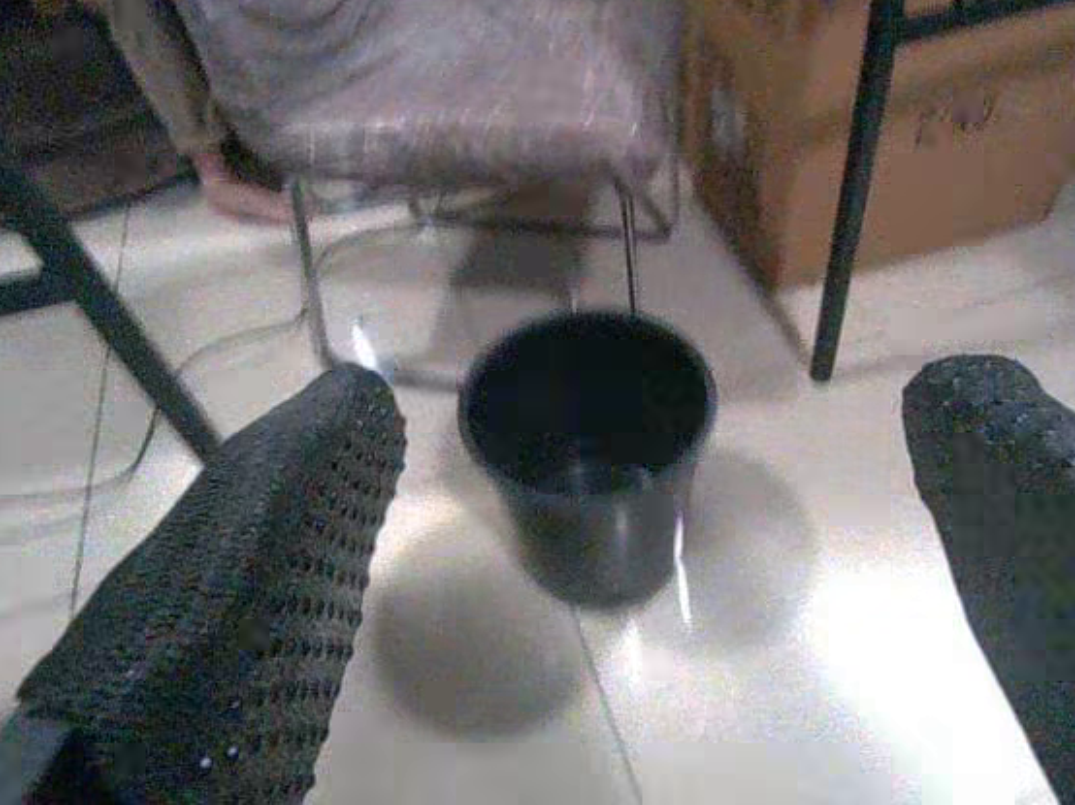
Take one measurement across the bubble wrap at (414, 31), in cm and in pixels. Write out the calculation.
True size ≈ 49.6 cm
Edge pixels: (191, 31), (678, 31)
Apparent size = 678 - 191 = 487 px
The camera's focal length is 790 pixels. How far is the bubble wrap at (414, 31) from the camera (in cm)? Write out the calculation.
Depth = focal length × true size / apparent size = 790 × 49.6 / 487 = 80.5 cm
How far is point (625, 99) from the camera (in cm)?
75.7
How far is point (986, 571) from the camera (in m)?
0.08
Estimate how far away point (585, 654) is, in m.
0.79
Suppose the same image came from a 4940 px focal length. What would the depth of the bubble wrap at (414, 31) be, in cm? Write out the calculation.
Depth = focal length × true size / apparent size = 4940 × 49.6 / 487 = 503.1 cm
